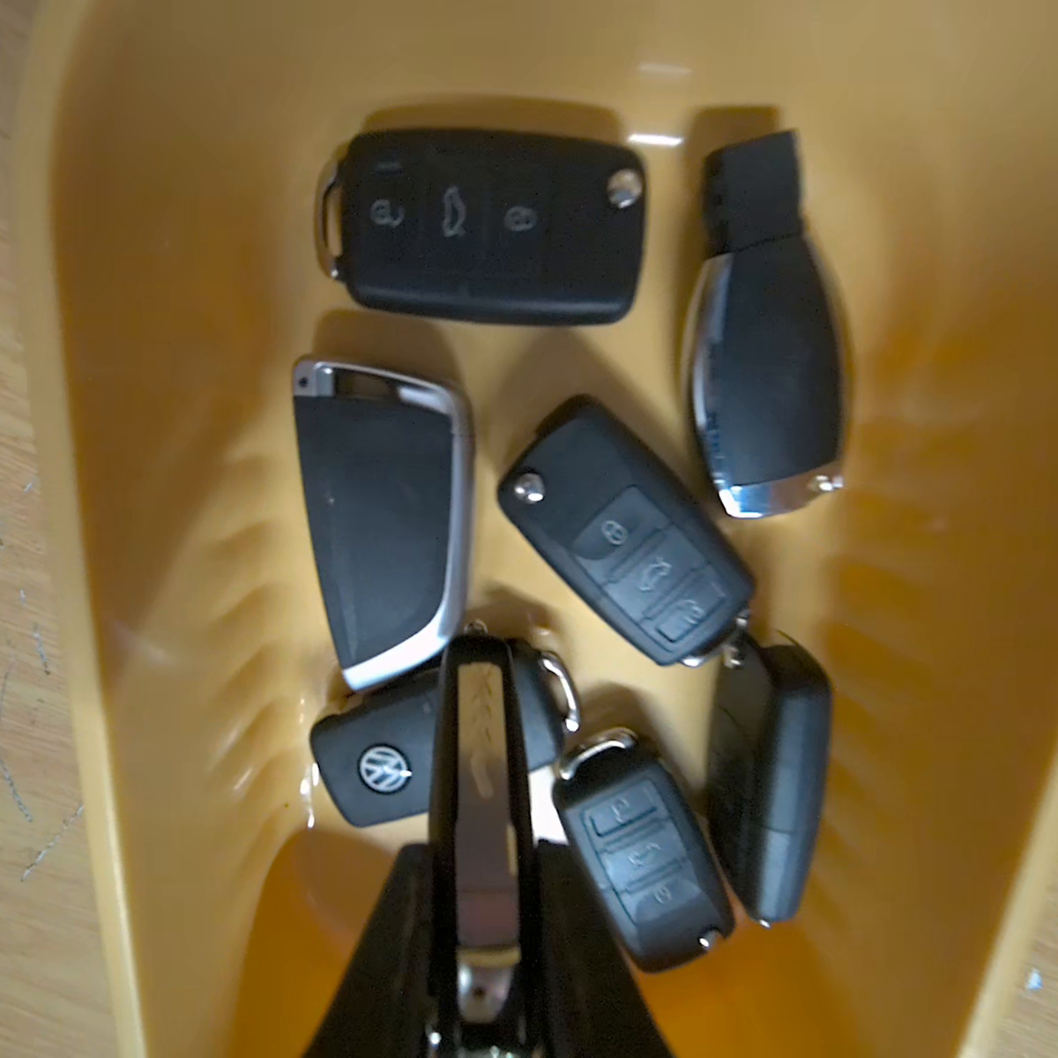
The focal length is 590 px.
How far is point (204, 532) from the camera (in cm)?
12.7
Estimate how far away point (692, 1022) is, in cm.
16.6
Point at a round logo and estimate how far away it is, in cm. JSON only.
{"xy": [385, 769], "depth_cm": 15.3}
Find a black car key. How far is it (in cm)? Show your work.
Location: (491, 226)
Endpoints: (317, 214), (643, 237)
Apparent size = √((643 - 317)² + (237 - 214)²) = 327 px
Physical size ≈ 7.0 cm
Distance from the camera = focal length × physical size / apparent size = 590 × 7.0 / 327 = 12.6 cm
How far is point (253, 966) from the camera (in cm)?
15.7
